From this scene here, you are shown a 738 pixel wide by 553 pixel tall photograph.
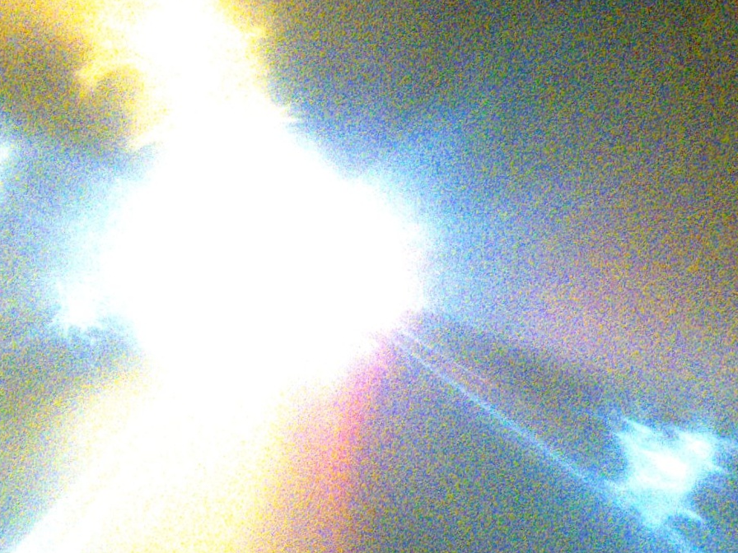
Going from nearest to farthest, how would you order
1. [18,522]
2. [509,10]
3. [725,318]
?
[18,522]
[725,318]
[509,10]

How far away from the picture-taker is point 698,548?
23.5 ft

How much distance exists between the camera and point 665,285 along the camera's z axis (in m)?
14.1

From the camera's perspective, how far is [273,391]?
87.2ft

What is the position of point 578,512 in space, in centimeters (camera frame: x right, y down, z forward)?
(122, 131, 784)

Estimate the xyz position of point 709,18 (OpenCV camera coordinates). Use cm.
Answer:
(307, -223, 1212)

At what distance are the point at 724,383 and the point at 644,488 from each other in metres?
3.21

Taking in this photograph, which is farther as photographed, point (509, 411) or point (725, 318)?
point (509, 411)

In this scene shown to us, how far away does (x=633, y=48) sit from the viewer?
1431cm

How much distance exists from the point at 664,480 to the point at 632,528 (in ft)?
3.70

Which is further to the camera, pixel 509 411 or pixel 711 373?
pixel 509 411

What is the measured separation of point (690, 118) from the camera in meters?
13.1

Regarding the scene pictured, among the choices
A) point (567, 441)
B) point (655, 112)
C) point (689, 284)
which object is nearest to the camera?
point (567, 441)

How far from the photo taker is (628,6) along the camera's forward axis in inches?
546

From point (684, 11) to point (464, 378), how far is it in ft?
18.2

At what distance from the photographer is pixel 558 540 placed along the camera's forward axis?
7235 mm

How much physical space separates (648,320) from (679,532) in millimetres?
6805

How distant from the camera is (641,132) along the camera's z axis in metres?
14.7

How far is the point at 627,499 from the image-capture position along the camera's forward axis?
336 inches

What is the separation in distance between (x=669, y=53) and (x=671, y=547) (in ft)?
22.8

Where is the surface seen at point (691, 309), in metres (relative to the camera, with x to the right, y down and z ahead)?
(3.05, 0.29, 12.75)

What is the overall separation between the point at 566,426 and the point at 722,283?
187 centimetres

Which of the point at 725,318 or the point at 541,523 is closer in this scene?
the point at 541,523
